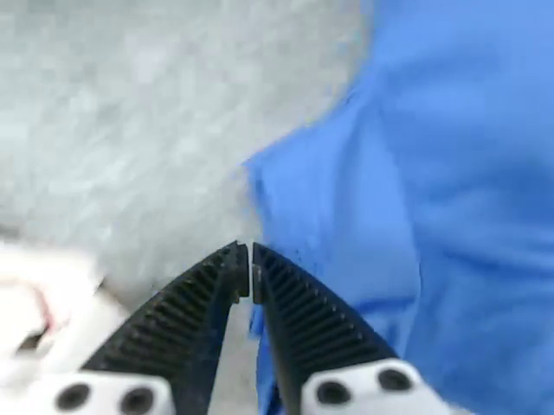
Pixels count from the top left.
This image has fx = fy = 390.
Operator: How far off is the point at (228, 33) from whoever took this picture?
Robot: 127 mm.
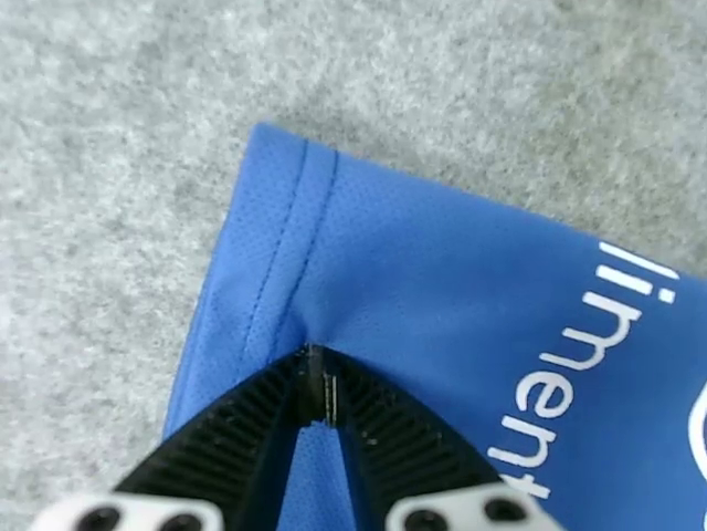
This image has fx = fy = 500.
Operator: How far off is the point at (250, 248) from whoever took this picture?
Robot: 119 mm.
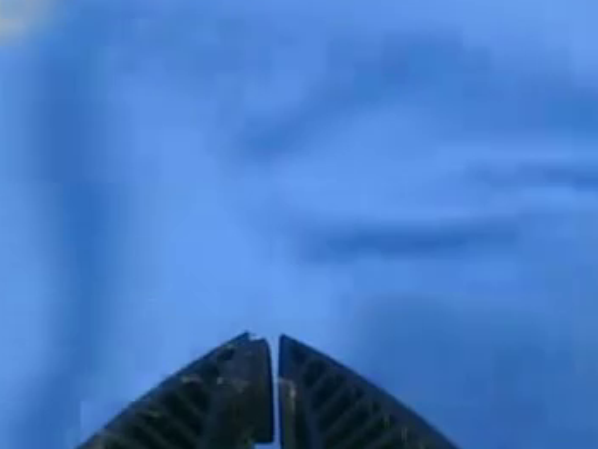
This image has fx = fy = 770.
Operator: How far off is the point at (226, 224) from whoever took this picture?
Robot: 164 mm.
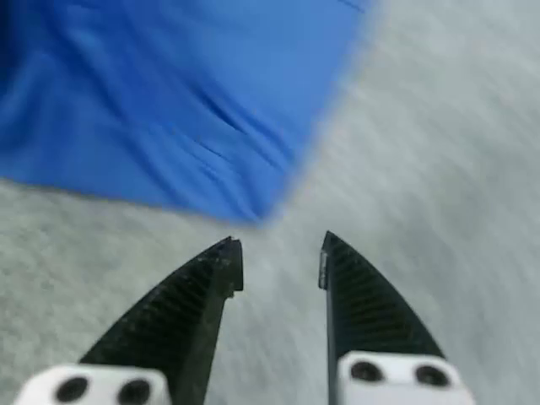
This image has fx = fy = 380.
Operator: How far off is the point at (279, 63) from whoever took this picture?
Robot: 172 mm.
